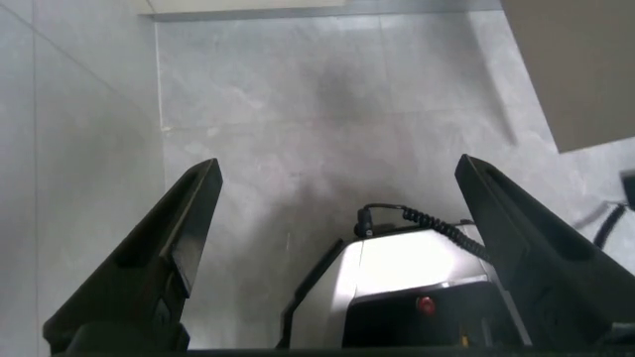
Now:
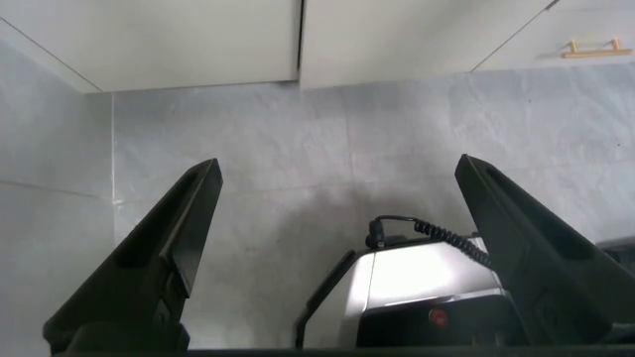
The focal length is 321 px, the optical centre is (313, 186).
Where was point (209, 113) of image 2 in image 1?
[252, 45]
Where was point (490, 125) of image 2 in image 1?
[519, 63]
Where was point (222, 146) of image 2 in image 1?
[266, 77]
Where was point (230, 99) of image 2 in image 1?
[272, 32]
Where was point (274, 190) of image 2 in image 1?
[317, 120]
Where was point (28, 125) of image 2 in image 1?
[99, 27]
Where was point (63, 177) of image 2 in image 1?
[125, 88]
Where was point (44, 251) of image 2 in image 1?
[117, 152]
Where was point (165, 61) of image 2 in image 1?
out of view
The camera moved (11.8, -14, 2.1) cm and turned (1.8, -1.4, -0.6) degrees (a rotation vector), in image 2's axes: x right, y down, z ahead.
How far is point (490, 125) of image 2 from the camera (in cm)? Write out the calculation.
Same point in image 1: (519, 63)
Lens distortion: too large to triangulate
Estimated depth ≈ 79.7 cm
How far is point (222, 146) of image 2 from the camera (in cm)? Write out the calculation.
Same point in image 1: (266, 77)
Lens distortion: small
With the camera's turn undone = (266, 77) rotated by (-1.8, 1.4, 0.6) degrees = (275, 88)
Shift in y = 88 - 146 = -58 px
Pixels from centre = 88 - 186 = -98 px
Depth = (focal length * move down - pixels from centre * move ahead) / shift = (321 * (-14) - (-98) * 2.1) / (-58) = (-4494 - (-205.8)) / (-58) = -4288.2 / (-58) = 73.9 cm
